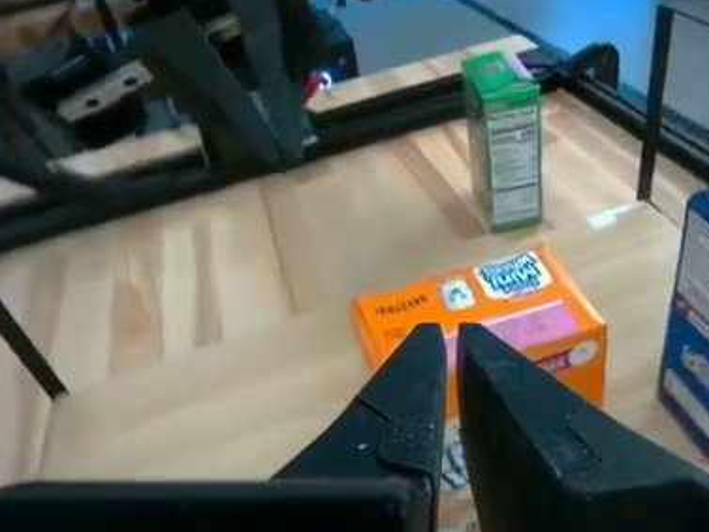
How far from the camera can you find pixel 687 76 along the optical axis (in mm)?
2414

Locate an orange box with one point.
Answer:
(544,326)

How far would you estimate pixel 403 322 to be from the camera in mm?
194

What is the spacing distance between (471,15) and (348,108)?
3.130 meters

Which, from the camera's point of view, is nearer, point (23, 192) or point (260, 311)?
point (260, 311)

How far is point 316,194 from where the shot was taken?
1.939 feet

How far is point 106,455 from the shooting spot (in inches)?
13.40

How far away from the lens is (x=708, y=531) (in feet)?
0.115

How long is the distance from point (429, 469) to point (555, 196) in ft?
1.578

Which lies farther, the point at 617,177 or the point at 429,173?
the point at 429,173

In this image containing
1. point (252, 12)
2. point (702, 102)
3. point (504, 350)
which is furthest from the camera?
point (702, 102)

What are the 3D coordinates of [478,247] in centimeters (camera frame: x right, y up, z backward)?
(9.7, 1.5, -48.0)

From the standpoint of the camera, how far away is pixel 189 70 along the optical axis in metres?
0.254

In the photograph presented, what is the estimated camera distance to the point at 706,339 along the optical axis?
0.232m

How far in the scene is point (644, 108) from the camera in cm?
56.7

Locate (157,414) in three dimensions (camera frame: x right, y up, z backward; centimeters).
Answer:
(-10.9, -8.2, -35.6)

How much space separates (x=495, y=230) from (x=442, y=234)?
4.3 centimetres

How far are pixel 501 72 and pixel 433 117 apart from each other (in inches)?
8.40
